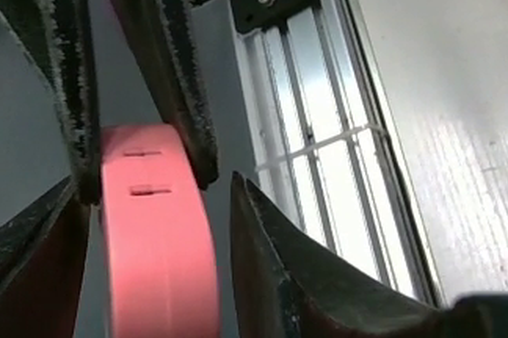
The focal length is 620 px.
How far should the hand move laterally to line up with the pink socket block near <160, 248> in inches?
right by 0.1 inches
